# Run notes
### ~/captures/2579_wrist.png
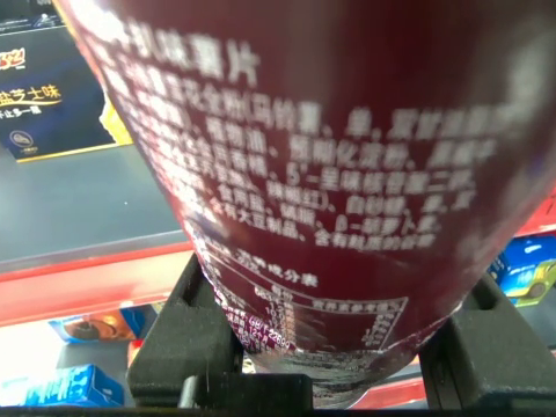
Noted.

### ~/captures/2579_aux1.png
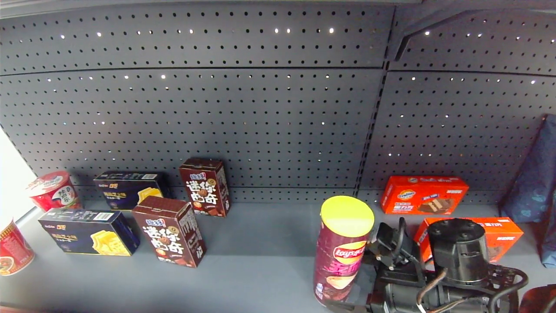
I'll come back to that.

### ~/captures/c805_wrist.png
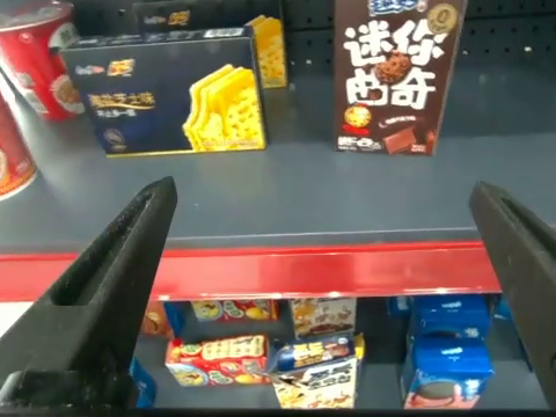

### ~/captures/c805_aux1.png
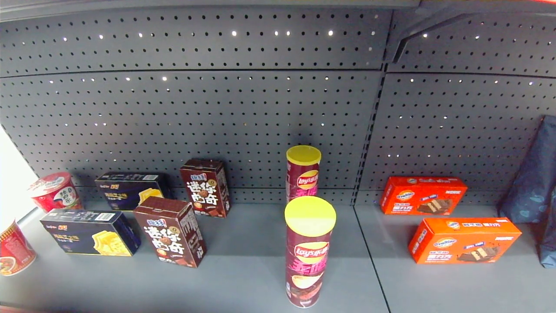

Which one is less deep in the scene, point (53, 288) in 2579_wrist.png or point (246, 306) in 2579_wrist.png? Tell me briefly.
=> Point (246, 306) in 2579_wrist.png, I think.
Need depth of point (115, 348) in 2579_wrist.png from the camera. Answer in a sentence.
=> It's about 0.551 m away.
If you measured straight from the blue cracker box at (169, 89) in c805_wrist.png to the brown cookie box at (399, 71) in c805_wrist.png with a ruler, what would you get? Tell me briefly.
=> ~0.191 m
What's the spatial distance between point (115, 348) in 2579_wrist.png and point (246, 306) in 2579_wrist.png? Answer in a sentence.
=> I get 0.571 m.
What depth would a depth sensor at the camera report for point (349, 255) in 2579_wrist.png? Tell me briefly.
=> Depth: 0.046 m.
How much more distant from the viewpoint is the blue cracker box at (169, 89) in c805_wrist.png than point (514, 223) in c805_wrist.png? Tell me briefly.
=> by 0.228 m
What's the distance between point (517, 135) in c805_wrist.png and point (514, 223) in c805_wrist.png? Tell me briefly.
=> 0.297 m or so.
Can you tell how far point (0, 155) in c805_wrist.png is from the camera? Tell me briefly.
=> About 0.319 m.
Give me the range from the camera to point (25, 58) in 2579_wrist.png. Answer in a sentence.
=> It's roughly 0.280 m from the lens.
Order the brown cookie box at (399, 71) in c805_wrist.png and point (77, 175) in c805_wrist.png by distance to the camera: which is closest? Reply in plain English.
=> The brown cookie box at (399, 71) in c805_wrist.png, by the look of it.
